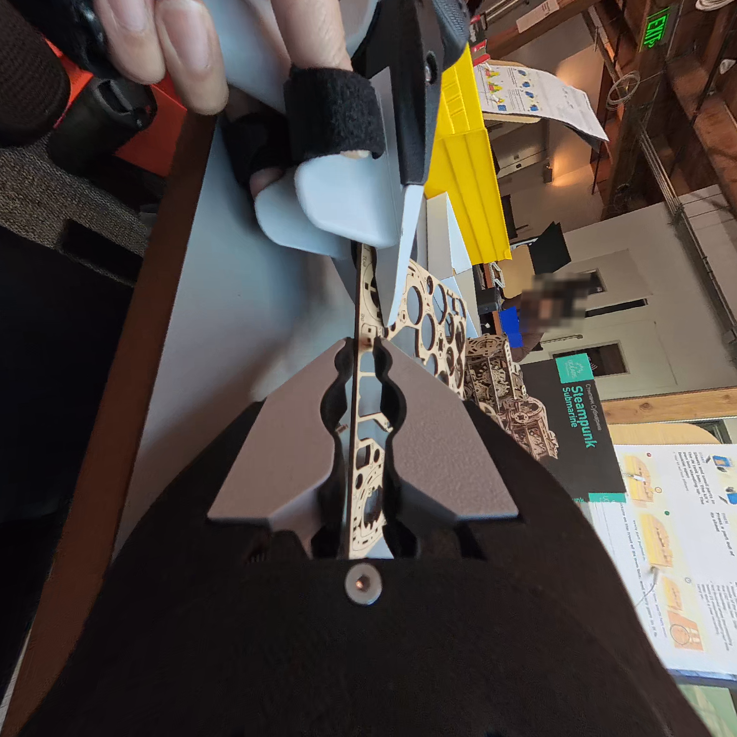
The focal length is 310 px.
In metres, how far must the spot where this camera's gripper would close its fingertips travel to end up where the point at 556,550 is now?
0.112

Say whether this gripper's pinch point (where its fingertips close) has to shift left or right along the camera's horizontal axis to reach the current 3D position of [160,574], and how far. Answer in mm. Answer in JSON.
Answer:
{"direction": "left", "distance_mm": 35}

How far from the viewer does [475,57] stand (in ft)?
2.766

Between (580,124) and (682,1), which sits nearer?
(580,124)

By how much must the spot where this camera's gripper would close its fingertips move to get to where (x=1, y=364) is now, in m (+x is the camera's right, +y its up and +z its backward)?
(-0.209, -0.011, -0.024)

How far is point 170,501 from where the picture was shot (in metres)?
0.067

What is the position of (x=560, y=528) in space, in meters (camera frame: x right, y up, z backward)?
(0.038, -0.032, -0.062)

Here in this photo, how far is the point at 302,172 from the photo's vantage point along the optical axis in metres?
0.109

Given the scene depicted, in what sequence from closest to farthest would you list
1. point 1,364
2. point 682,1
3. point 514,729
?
point 514,729, point 1,364, point 682,1

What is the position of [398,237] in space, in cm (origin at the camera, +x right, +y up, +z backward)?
(1.3, 5.8, -13.7)

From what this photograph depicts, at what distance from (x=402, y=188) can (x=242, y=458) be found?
11.9 centimetres

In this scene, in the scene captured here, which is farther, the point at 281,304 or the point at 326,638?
the point at 281,304

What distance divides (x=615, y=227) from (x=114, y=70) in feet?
20.092

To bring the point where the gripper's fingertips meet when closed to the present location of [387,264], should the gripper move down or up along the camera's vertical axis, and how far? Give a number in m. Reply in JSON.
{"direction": "up", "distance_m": 0.036}

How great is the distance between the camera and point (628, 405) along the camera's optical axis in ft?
7.836

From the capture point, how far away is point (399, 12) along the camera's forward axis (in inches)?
4.23

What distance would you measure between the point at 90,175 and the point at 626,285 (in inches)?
214.89

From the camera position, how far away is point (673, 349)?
3.832m

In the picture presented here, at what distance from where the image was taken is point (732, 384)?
3.464m

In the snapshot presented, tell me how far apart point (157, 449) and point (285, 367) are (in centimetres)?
6.1

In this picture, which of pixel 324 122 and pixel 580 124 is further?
pixel 580 124

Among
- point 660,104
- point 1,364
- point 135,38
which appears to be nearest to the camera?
point 135,38

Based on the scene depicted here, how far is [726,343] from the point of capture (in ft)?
11.750

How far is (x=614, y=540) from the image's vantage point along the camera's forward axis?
46.8 cm

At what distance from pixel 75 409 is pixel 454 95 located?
2.206 feet

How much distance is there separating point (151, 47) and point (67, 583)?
152 mm

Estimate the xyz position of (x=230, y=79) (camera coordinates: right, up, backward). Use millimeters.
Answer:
(-50, 105, -112)
